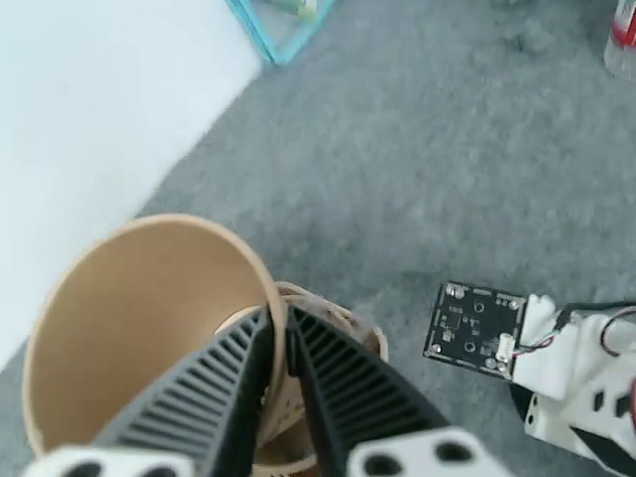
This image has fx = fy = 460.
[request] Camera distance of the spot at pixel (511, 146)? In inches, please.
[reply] The spot at pixel (511, 146) sits about 14.1 in away.
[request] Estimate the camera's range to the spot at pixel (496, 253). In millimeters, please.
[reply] About 331 mm.
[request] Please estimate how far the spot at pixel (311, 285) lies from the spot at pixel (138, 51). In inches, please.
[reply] Straight line: 11.2 in.
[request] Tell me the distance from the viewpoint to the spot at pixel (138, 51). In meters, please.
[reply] Maybe 0.434 m.
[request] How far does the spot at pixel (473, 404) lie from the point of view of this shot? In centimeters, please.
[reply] Looks like 30.3 cm.
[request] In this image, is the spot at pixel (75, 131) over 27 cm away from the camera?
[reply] Yes
